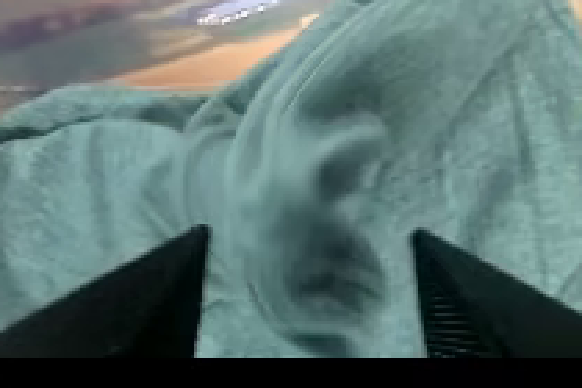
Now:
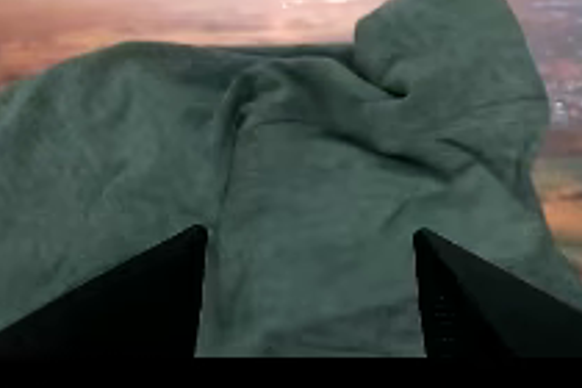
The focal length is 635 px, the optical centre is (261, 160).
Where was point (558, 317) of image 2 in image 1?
on the gripper
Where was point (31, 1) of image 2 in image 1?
out of view
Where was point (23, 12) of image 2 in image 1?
out of view
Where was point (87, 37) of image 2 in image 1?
out of view
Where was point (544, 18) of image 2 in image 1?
out of view
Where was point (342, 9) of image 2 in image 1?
out of view
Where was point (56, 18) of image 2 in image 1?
out of view
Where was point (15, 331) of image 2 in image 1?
on the gripper
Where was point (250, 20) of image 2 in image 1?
out of view
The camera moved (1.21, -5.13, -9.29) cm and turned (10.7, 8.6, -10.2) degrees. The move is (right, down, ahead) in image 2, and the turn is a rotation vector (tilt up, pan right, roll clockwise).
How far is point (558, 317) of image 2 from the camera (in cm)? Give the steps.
Match in image 1: it moves with the camera, so can't triangulate
Depth ≈ 11.7 cm
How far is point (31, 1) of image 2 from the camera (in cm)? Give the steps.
Match in image 1: out of view, so can't triangulate
Depth ≈ 41.4 cm
